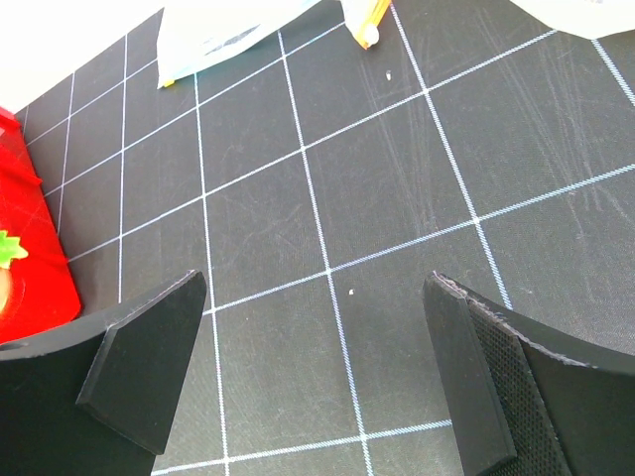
> I'd like the distance from the camera to point (162, 439). (in m) Roughly is fine.
0.11 m
> Could you check if the orange-red strip @ (369, 27) is closer to the camera than 0.2 m? Return a boolean.
false
> I wonder if the mat @ (317, 337) is further away from the camera than point (198, 212). Return a boolean.
false
> Tell me if point (530, 59) is nearer to the camera than 0.1 m. Return a boolean.
false
> Can you estimate how far the orange-red strip @ (369, 27) is from the mat @ (317, 337) in m? Roughly is fine.
0.25 m
> Measure the straight-line distance from point (198, 212) to point (123, 197). (in m) Roughly is fine.
0.11 m
